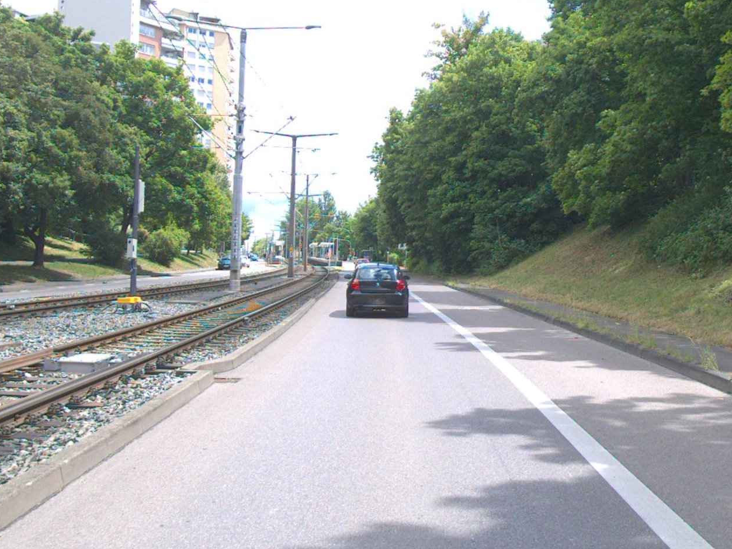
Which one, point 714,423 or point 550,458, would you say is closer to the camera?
point 550,458

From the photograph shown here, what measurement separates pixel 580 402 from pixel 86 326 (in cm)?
1251

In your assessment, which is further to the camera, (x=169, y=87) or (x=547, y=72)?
(x=169, y=87)

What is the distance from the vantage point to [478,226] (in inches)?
2360

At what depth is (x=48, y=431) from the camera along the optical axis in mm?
8765

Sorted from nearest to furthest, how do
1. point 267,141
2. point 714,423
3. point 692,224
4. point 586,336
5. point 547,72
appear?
1. point 714,423
2. point 586,336
3. point 692,224
4. point 547,72
5. point 267,141

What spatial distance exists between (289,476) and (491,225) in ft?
174

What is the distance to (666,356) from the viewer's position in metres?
14.2

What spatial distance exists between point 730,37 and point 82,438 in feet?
51.1

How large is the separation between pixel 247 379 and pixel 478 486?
6.01 metres

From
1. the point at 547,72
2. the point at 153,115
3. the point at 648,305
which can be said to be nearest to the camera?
the point at 648,305

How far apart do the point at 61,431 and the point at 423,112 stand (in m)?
62.1

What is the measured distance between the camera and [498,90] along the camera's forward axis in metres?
64.8

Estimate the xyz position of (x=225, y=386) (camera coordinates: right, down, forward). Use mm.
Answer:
(-1680, 1290, 11521)

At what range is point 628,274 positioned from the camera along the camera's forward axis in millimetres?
31176

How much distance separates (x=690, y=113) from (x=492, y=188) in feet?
106

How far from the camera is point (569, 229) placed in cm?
5832

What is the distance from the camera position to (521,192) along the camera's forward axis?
59.2 metres

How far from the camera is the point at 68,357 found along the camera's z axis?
14.1 metres

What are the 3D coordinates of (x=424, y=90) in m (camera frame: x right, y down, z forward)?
(4.32, -12.96, 69.52)

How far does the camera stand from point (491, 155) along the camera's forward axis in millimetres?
62235

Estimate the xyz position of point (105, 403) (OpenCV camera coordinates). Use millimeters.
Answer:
(-2762, 1308, 10244)

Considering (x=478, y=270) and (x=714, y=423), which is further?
(x=478, y=270)
